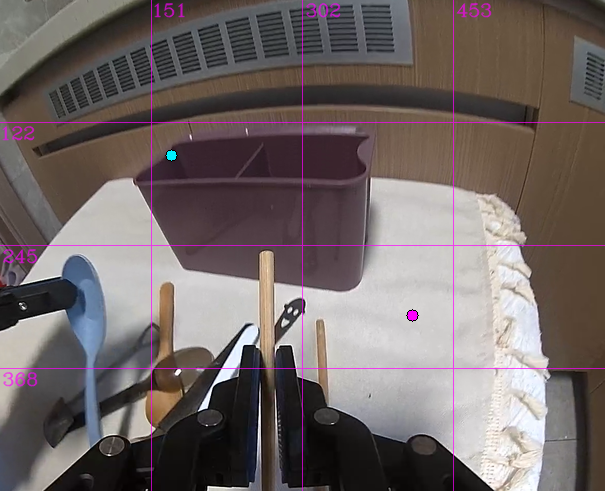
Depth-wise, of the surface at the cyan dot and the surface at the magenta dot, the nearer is the surface at the magenta dot.
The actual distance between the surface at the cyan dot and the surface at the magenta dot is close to 25.2 centimetres.
